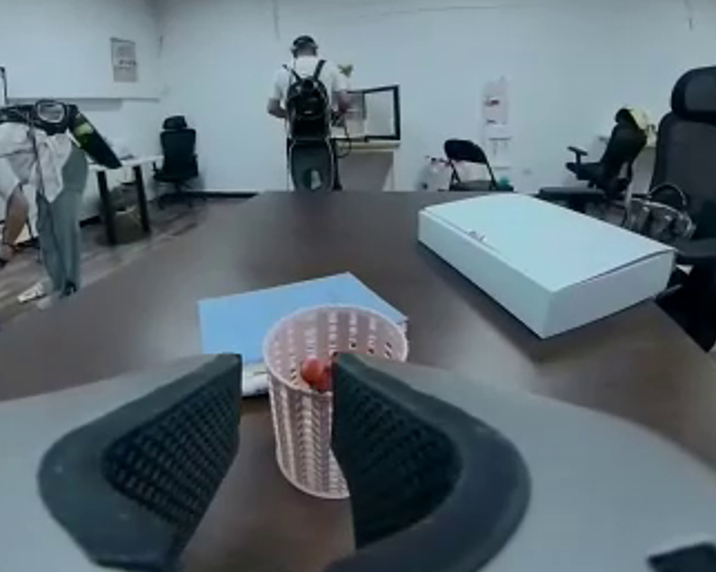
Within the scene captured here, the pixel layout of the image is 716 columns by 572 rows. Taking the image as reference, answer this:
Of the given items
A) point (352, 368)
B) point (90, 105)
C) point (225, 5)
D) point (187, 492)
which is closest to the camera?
point (187, 492)

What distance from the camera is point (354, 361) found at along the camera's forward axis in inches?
4.24

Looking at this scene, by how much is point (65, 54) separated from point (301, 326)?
4075 millimetres

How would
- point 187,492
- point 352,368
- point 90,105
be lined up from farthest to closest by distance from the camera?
point 90,105 → point 352,368 → point 187,492

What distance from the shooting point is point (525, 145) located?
323.6 centimetres

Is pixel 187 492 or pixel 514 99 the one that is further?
pixel 514 99

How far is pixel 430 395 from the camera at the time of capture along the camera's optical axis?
0.269ft

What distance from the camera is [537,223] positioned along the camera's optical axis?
0.507 m

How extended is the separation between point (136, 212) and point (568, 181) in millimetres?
4717

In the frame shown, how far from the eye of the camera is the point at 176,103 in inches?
140.76

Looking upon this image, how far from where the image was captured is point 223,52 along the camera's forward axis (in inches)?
126.97

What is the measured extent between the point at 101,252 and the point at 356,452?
3179 millimetres

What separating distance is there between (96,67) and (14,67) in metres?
1.028

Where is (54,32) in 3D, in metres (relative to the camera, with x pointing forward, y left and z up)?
(1.811, 2.967, 2.343)

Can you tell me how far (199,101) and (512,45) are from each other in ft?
12.514

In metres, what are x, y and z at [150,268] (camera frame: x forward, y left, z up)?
(0.507, 0.348, 0.015)

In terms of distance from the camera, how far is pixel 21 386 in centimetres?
24.3

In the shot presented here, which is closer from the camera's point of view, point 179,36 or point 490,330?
point 490,330

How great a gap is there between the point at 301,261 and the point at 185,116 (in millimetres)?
4336

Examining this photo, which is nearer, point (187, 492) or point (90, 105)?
point (187, 492)

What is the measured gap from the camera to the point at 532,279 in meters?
0.365

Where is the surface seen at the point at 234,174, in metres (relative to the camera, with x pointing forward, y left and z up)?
(3.904, 1.560, 1.379)

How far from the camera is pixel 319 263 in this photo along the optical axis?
0.549 meters
